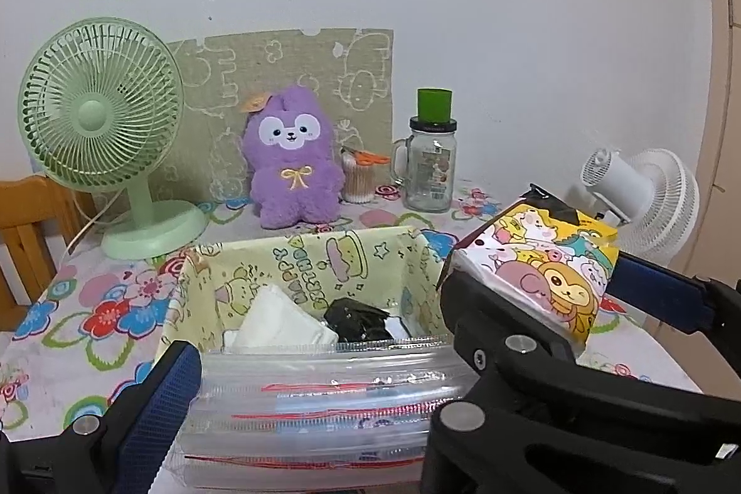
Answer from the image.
### Is the width of the purple plush too great for fingers that open to 5cm? True or false?
True.

### Keeping the camera still, which direction would the green desk fan have to move to be centred left-to-right in the image? Answer left or right.
Right.

### In terms of the image's left and right, which way does the purple plush go to reach the green desk fan?
Left.

### If the robot picked up the green desk fan and set it down at the purple plush, would the object move farther from the camera or closer to the camera?
Farther.

